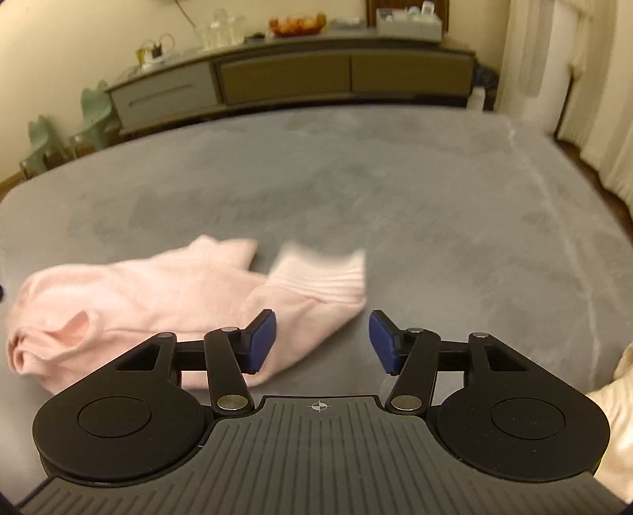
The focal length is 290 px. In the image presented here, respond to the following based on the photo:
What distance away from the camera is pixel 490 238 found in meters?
0.237

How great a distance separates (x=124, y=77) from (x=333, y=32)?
1.097 m

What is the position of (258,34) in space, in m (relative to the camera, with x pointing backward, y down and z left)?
(-1.007, -0.949, 0.286)

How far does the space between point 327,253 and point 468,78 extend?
1.263 m

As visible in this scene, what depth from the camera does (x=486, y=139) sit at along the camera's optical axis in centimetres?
35.2

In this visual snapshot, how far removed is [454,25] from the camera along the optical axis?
1.092 meters

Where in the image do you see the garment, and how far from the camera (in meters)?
(138, 293), 0.215 meters

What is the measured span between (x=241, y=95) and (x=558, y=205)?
1.219 meters

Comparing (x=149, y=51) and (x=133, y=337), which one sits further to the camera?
(x=149, y=51)

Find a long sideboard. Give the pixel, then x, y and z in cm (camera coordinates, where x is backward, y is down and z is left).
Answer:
(285, 75), at (-104.8, -72.3, 16.2)

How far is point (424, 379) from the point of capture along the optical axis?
0.068m

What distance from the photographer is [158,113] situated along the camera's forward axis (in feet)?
3.759

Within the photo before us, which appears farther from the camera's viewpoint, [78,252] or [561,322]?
[78,252]

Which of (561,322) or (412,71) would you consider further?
(412,71)

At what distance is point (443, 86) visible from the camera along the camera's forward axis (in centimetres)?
106.6

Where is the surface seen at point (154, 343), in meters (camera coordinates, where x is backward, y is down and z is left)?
(-0.081, 0.029, 0.055)

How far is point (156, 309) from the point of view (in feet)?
0.633

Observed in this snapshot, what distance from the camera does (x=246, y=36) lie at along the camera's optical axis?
1.063 m

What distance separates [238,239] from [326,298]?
0.376 feet
